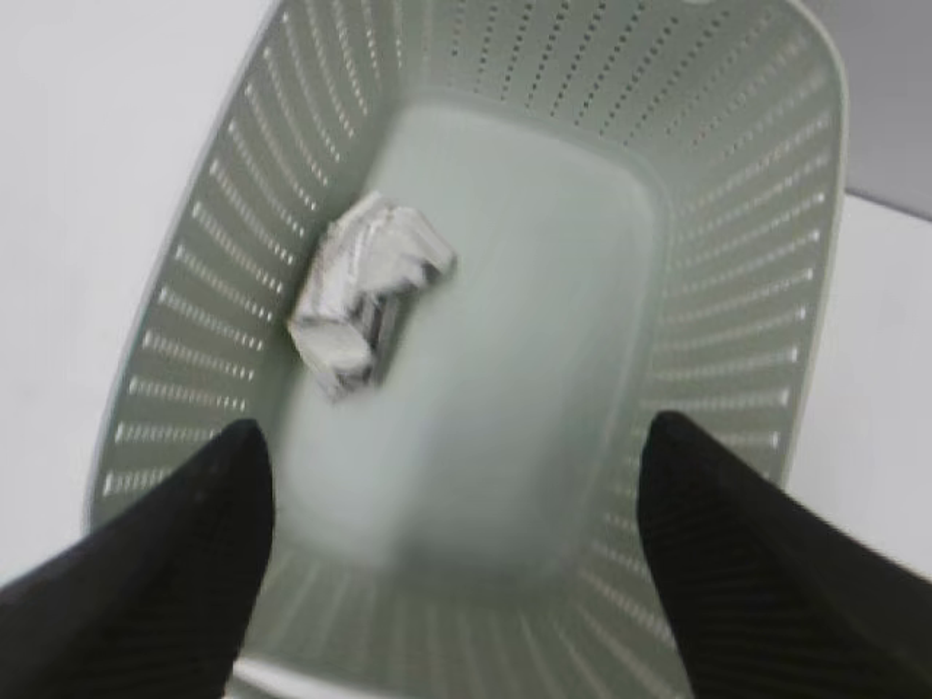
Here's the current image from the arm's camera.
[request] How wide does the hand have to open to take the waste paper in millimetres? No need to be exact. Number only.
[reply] 37
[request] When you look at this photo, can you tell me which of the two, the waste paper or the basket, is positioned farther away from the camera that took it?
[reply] waste paper
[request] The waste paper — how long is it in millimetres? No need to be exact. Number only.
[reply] 66
